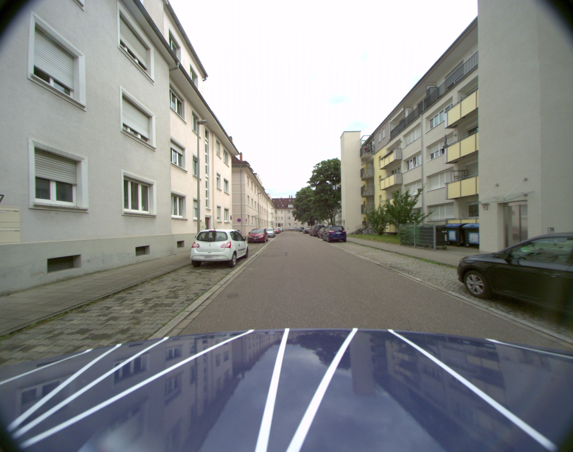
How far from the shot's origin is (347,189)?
31.2m

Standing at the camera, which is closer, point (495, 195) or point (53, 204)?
point (53, 204)

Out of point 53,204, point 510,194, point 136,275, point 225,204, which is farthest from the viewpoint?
point 225,204

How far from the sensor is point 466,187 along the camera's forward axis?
13668mm

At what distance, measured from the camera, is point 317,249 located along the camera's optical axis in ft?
45.1

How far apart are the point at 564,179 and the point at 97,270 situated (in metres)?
16.0

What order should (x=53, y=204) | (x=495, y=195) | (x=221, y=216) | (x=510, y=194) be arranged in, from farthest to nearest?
1. (x=221, y=216)
2. (x=495, y=195)
3. (x=510, y=194)
4. (x=53, y=204)

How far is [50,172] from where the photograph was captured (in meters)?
5.35

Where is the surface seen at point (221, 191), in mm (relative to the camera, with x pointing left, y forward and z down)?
(6357, 19389, -3537)

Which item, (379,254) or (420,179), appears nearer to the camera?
(379,254)

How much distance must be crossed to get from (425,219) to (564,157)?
12.6 meters

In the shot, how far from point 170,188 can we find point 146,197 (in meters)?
1.55

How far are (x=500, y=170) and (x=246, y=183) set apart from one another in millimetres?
26469

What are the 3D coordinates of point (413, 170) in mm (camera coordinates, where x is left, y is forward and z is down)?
(-12942, 20745, -5935)

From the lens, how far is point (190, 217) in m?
13.3

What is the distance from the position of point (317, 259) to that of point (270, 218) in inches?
2292

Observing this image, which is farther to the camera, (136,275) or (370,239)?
(370,239)

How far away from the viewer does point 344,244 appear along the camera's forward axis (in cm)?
1713

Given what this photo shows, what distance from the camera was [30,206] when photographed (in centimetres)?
478

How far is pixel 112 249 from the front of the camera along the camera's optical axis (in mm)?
6909

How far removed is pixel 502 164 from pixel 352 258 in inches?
285

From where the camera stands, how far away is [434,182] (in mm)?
18247

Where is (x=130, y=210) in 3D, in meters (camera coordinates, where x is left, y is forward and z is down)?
(6.51, 8.33, -0.73)
